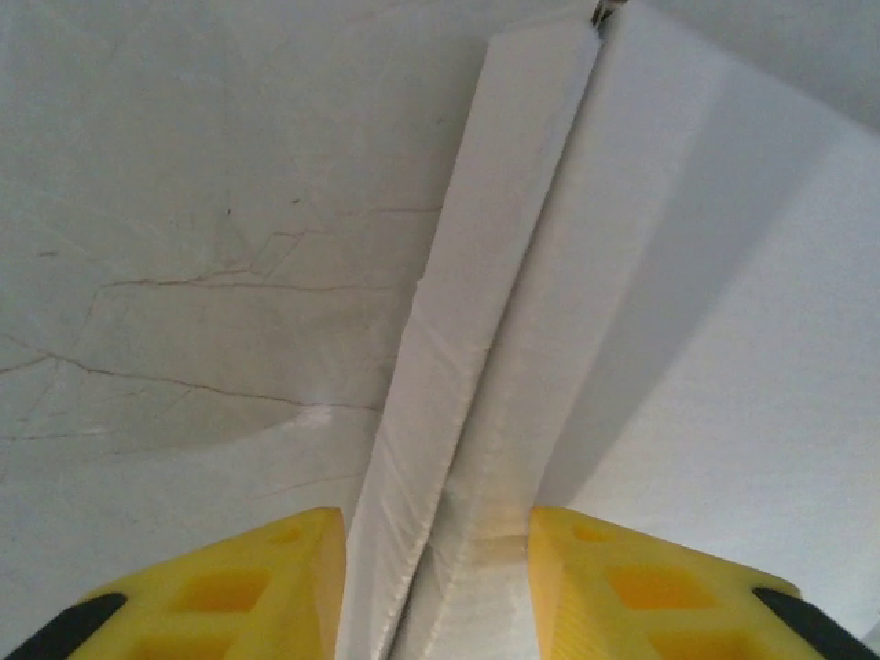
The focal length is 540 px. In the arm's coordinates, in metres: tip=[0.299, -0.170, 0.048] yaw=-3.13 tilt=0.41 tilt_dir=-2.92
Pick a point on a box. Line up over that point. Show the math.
Box: pixel (686, 345)
Spot straight below the gripper: (402, 479)
Error right in the image ~ 0.082 m
Error up in the image ~ 0.012 m
Image right, in the arm's axes = (cos(yaw), sin(yaw)) = (cos(-3.13), sin(-3.13)) = (-1.000, -0.012)
Image up, in the arm's axes = (-sin(yaw), cos(yaw)) = (0.012, -1.000)
Move = error right * image right + error up * image up = 0.082 * (-1.000, -0.012) + 0.012 * (0.012, -1.000) = (-0.082, -0.013) m
Target = tip + move = (0.299, -0.170) + (-0.082, -0.013) = (0.217, -0.183) m
Length of the move = sqrt((-0.082)**2 + (-0.013)**2) = 0.083 m
Lined up to begin with (within 0.02 m)? 0.083 >= 0.02, so no
